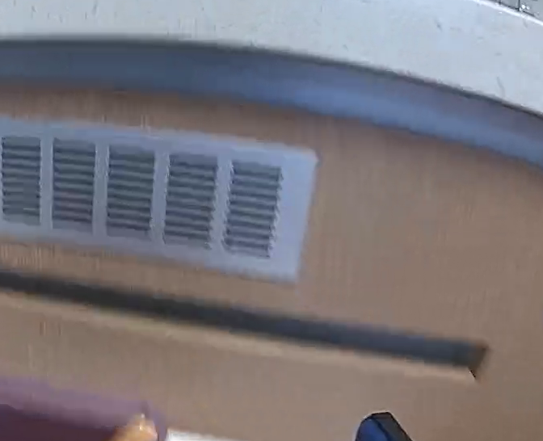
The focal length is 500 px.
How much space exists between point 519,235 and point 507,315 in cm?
5.7

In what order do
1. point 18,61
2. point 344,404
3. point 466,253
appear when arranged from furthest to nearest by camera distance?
1. point 344,404
2. point 466,253
3. point 18,61

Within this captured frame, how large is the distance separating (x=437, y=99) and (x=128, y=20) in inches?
7.02

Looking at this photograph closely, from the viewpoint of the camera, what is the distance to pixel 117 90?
0.28 metres

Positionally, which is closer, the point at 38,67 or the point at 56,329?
the point at 38,67

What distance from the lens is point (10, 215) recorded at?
0.976 feet

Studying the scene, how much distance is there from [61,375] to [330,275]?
20.9cm

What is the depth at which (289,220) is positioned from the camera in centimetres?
30.0

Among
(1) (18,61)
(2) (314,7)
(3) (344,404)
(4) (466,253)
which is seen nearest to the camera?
(2) (314,7)

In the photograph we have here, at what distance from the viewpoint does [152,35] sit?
24.6cm

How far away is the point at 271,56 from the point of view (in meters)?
0.26

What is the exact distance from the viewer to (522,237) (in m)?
0.30

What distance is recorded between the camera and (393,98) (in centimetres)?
27.8

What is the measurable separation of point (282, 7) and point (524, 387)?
0.31 meters

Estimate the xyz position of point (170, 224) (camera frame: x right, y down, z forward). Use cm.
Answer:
(-6.1, 0.2, 30.0)

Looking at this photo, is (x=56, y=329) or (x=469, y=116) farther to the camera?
(x=56, y=329)

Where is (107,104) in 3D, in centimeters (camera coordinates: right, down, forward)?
(-9.5, -7.1, 27.9)

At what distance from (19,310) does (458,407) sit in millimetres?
333

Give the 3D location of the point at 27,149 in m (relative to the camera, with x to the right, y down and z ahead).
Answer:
(-0.152, -0.048, 0.285)

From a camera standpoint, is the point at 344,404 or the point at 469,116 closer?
the point at 469,116

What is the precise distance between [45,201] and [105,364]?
12.5cm

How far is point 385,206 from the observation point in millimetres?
297

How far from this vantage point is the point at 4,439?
208mm
